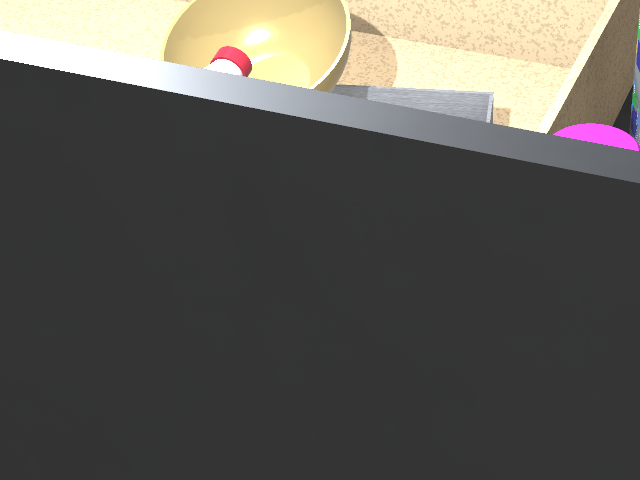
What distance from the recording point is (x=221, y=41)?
4.983 feet

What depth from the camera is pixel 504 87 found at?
1.560 metres

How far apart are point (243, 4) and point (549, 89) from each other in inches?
10.46

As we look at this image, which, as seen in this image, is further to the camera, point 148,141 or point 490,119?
point 490,119

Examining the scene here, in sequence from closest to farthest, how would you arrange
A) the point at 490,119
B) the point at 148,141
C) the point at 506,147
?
the point at 506,147, the point at 148,141, the point at 490,119

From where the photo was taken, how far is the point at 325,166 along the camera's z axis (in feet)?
2.314

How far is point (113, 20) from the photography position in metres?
1.671

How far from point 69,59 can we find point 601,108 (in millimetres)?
787

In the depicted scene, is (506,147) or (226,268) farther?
(226,268)

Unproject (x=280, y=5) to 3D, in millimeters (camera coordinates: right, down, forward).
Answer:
(-32, -191, 1515)

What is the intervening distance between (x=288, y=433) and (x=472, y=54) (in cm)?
85.8

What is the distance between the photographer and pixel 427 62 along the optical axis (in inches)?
62.86

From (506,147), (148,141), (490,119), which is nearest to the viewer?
(506,147)

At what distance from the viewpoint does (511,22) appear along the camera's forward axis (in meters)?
1.578

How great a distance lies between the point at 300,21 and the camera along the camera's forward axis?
4.958ft

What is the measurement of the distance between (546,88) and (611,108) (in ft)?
0.263

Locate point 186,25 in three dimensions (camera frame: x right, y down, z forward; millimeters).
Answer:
(-108, -173, 1500)

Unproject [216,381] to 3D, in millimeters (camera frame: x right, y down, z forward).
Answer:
(-44, 60, 795)

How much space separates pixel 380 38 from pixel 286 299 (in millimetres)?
905

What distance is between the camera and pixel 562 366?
0.716 metres

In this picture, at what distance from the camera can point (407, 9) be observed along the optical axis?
1610 millimetres

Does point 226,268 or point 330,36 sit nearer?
point 226,268

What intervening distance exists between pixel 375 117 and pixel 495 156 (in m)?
0.051
